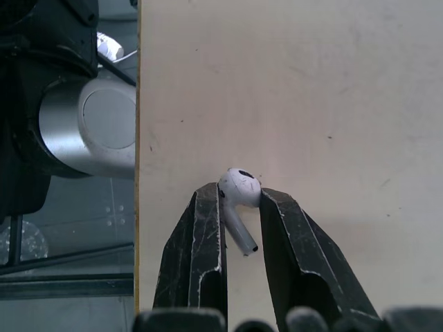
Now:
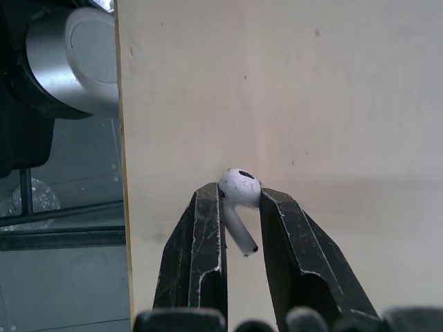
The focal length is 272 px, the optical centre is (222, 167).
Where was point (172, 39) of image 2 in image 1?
[194, 145]
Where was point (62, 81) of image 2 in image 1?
[71, 147]
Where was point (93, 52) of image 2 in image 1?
[103, 120]
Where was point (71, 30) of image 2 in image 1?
[85, 99]
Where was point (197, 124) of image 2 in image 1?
hidden
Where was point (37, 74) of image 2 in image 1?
[47, 140]
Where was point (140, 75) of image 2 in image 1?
[161, 178]
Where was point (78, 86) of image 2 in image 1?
[86, 152]
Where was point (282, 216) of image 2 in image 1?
on the gripper
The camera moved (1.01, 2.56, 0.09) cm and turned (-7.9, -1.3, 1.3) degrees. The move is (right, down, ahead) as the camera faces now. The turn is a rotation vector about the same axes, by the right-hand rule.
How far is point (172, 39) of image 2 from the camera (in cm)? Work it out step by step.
In image 1: (194, 145)
Lens distortion: small
Without the rotation = (194, 145) rotated by (7.9, 1.3, -1.3) degrees = (199, 107)
Parallax in y = 107 - 39 = 68 px
Pixels from centre = 107 - 167 = -60 px
Depth = (focal length × move down - pixels from centre × move ahead) / parallax = (272 × 2.56 - (-60) × 0.09) / 68 = (696.32 - (-5.4)) / 68 = 701.72 / 68 = 10.3 cm
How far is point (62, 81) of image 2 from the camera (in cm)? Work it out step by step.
In image 1: (71, 147)
Lens distortion: small
Without the rotation = (71, 147) rotated by (7.9, 1.3, -1.3) degrees = (75, 113)
Parallax in y = 113 - 81 = 32 px
Pixels from centre = 113 - 167 = -54 px
Depth = (focal length × move down - pixels from centre × move ahead) / parallax = (272 × 2.56 - (-54) × 0.09) / 32 = (696.32 - (-4.86)) / 32 = 701.18 / 32 = 21.9 cm
